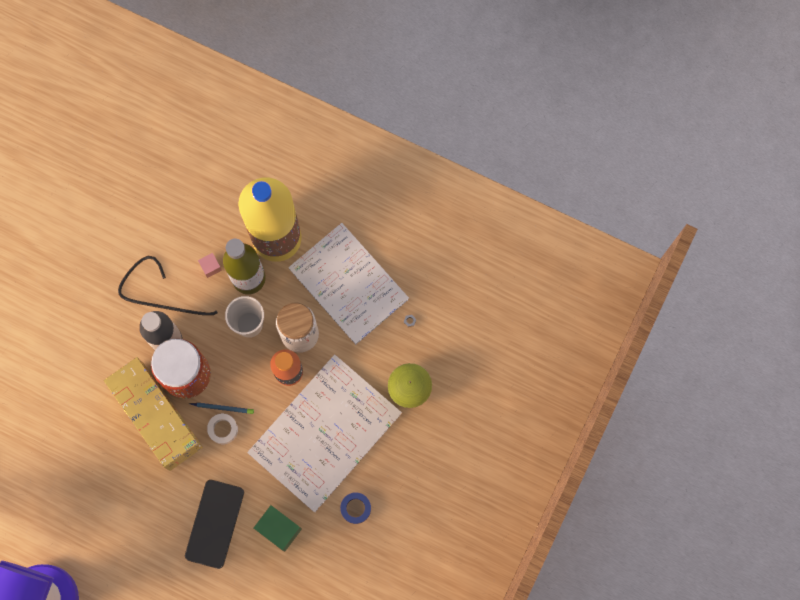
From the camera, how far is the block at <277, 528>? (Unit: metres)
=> approximately 2.53 metres
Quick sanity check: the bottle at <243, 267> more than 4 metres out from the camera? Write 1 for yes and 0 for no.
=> 0
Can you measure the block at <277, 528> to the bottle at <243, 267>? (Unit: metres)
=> approximately 0.44 metres
